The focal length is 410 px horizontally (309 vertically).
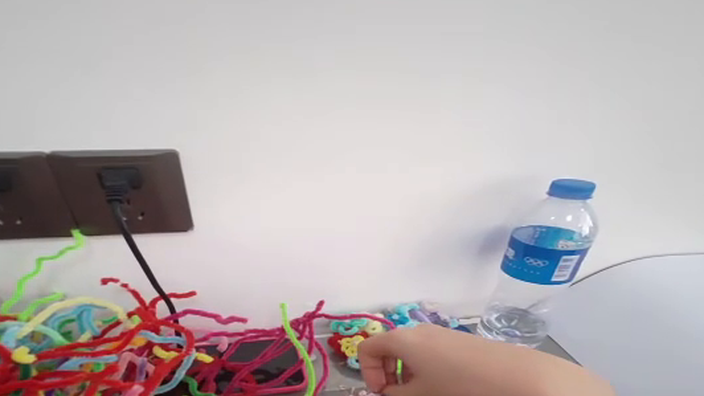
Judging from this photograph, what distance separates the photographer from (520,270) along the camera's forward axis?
1.217ft

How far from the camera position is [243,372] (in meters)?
0.307

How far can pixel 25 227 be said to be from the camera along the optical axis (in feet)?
0.941

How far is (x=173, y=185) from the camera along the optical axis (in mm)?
298

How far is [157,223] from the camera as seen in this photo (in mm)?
312

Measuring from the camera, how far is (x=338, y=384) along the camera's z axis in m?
0.342

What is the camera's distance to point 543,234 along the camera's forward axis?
36.4 centimetres

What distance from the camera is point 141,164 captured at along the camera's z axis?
285 millimetres

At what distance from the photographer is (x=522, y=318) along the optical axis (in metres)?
0.448
